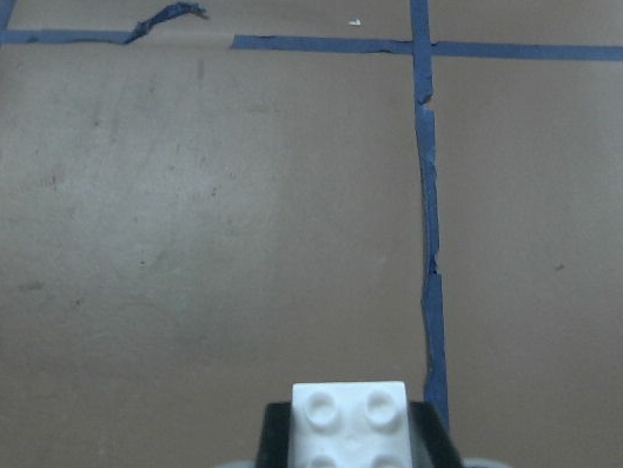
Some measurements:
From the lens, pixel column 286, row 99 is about 28.8 cm away.
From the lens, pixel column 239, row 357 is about 23.3 cm away.
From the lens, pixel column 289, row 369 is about 23.1 cm away.
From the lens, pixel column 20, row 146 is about 27.9 cm away.
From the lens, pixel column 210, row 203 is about 26.4 cm away.
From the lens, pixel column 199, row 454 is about 21.8 cm away.
